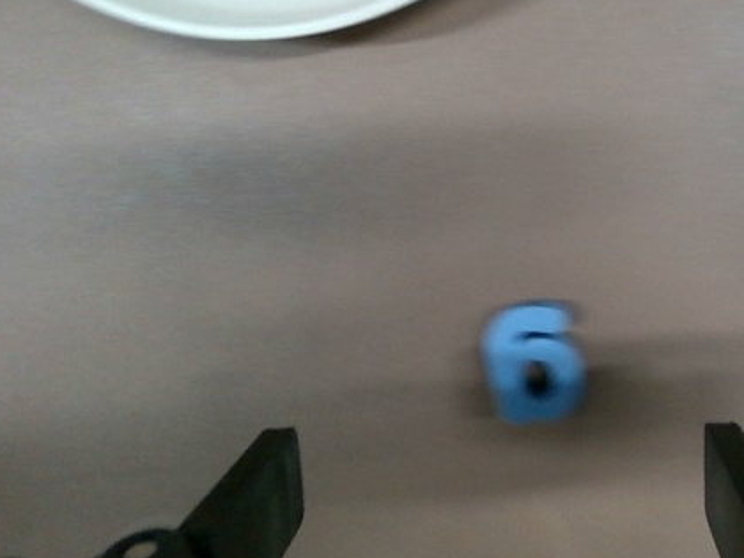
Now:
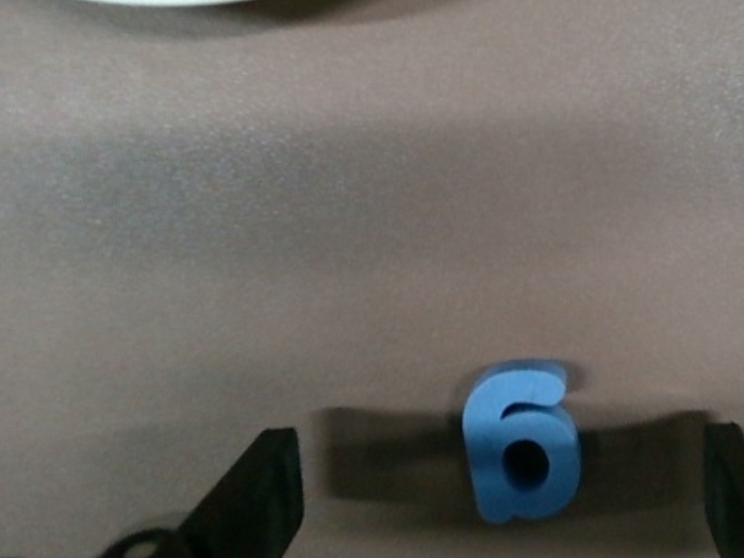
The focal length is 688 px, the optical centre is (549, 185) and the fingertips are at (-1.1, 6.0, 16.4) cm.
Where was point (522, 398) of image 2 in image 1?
[534, 328]
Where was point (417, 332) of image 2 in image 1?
[445, 279]
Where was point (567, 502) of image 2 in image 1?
[577, 409]
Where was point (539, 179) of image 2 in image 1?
[543, 162]
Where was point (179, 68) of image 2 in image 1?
[259, 83]
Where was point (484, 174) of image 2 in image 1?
[499, 159]
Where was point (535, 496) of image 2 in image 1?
[549, 405]
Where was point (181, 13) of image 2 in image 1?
[260, 42]
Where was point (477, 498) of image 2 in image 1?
[496, 405]
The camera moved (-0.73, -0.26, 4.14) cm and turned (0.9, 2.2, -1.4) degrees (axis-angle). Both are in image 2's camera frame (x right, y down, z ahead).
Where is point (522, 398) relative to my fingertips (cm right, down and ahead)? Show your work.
Match in image 1: (534, 328)
Lens distortion: small
Without the rotation = (534, 328) rotated by (-0.9, -2.2, 1.4) degrees = (504, 339)
Disparity in y = 339 - 398 = -59 px
Pixels from centre = 339 - 185 = 154 px
Depth = (focal length * move down - pixels from centre * move ahead) / disparity = (688 * (-0.26) - 154 * 4.14) / (-59) = (-178.88 - 637.56) / (-59) = -816.44 / (-59) = 13.8 cm
Right of the camera = (x - centre x) * depth / focal length = (522 - 549) * 13.8 / 688 = -0.5 cm
Down from the camera = (y - centre y) * depth / focal length = (398 - 185) * 13.8 / 688 = 4.3 cm
Offset = (right, down, depth) - fingertips = (-0.5, 4.3, 13.8) - (-1.1, 6.0, 16.4) = (0.6, -1.7, -2.6) cm
Between the fingers? no
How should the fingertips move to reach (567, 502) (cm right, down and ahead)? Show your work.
Match in image 1: (577, 409)
Lens distortion: small
Without the rotation = (577, 409) rotated by (-0.9, -2.2, 1.4) degrees = (545, 421)
Disparity in y = 421 - 502 = -81 px
Pixels from centre = 421 - 185 = 236 px
Depth = (focal length * move down - pixels from centre * move ahead) / disparity = (688 * (-0.26) - 236 * 4.14) / (-81) = (-178.88 - 977.04) / (-81) = -1155.92 / (-81) = 14.3 cm
Right of the camera = (x - centre x) * depth / focal length = (567 - 549) * 14.3 / 688 = 0.4 cm
Down from the camera = (y - centre y) * depth / focal length = (502 - 185) * 14.3 / 688 = 6.6 cm
Offset = (right, down, depth) - fingertips = (0.4, 6.6, 14.3) - (-1.1, 6.0, 16.4) = (1.5, 0.6, -2.1) cm
Between the fingers? yes
